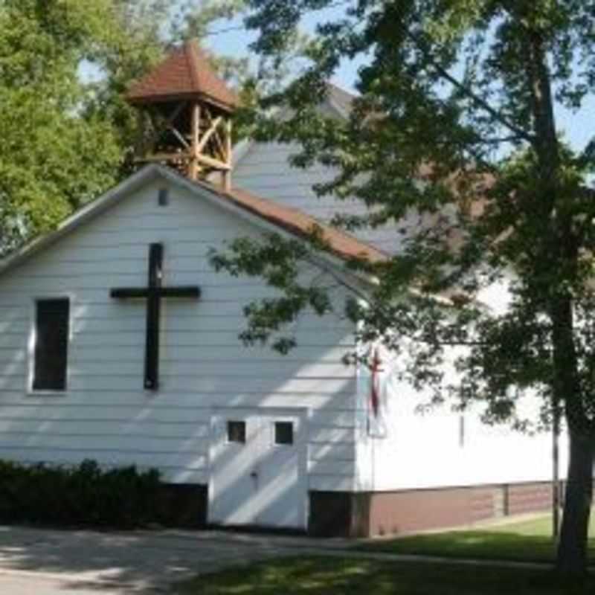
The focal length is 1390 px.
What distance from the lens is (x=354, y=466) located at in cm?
2283

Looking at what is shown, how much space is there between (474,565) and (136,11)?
30.8m

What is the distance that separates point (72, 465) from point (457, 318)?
1073cm

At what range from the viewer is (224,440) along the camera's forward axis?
24.2 m

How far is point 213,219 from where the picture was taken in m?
25.0

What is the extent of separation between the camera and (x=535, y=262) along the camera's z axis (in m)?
16.1

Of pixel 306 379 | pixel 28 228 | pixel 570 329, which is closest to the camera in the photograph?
pixel 570 329

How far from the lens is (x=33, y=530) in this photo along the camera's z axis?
915 inches

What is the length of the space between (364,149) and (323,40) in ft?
4.89

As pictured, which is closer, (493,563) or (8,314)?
(493,563)

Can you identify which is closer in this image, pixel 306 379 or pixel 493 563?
pixel 493 563

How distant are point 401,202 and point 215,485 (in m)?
8.63

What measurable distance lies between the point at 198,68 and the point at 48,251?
4.75 meters

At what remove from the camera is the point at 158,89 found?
90.0 feet

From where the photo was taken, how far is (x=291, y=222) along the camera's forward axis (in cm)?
2573

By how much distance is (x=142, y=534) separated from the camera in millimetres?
22984

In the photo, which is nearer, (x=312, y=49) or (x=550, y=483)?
(x=312, y=49)

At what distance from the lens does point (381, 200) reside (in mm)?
17547

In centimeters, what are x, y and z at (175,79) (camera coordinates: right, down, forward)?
(-243, -432, 2755)

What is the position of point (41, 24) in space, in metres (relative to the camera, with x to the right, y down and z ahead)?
(-5.87, -6.26, 31.78)

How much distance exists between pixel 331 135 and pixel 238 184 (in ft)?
43.0

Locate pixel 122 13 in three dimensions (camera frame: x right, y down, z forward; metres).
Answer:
(-5.64, -9.14, 44.66)

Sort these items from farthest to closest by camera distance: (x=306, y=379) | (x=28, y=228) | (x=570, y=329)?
(x=28, y=228), (x=306, y=379), (x=570, y=329)
